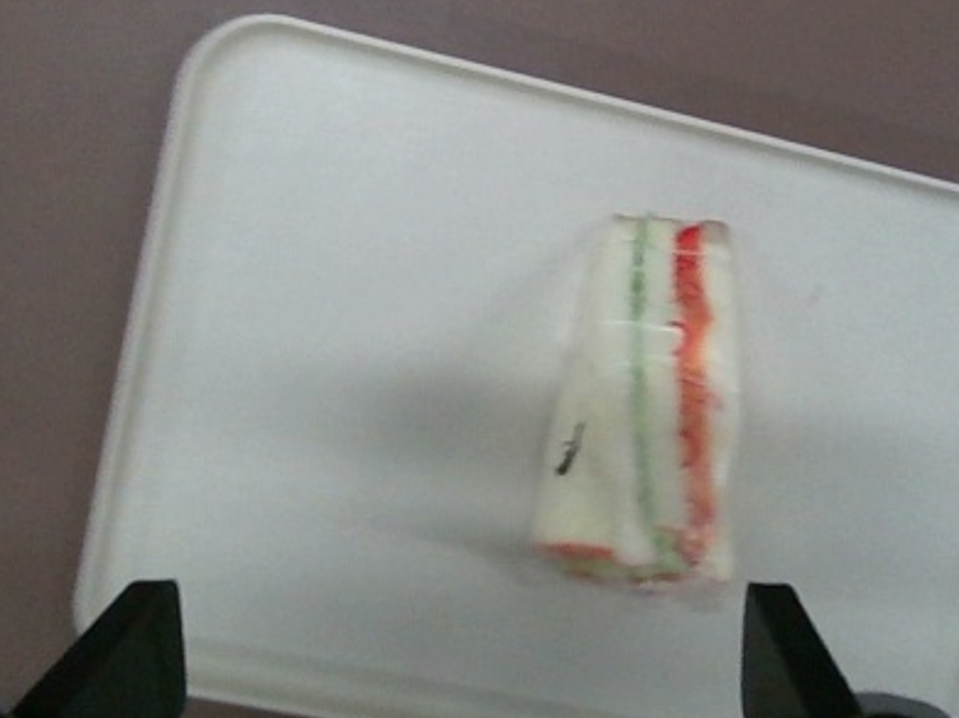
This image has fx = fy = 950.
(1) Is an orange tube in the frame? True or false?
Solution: false
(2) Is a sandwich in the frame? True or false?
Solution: true
